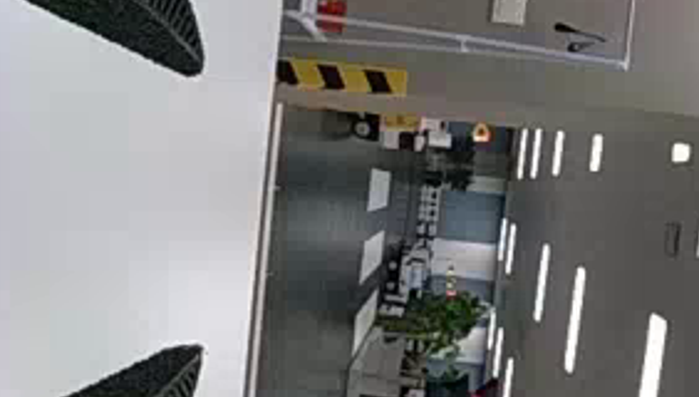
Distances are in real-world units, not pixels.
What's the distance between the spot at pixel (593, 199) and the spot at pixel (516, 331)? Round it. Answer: The spot at pixel (593, 199) and the spot at pixel (516, 331) are 3.2 metres apart.
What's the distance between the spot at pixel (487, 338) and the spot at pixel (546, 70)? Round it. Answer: The spot at pixel (487, 338) and the spot at pixel (546, 70) are 8.4 metres apart.
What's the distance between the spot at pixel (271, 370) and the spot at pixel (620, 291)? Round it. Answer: The spot at pixel (271, 370) and the spot at pixel (620, 291) are 3.2 metres apart.
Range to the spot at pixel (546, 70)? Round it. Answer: The spot at pixel (546, 70) is at a depth of 2.0 metres.
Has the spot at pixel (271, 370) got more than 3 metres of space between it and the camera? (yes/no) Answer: Yes
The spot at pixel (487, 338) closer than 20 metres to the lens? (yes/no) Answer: Yes
